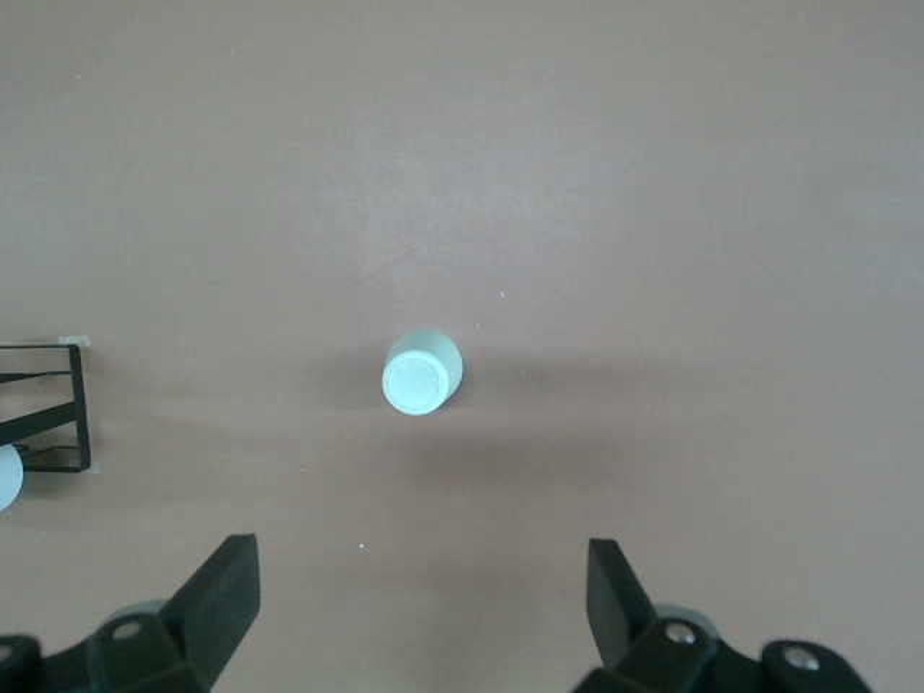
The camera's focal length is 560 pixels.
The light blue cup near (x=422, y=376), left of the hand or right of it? left
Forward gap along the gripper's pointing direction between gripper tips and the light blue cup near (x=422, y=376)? 30.8 cm
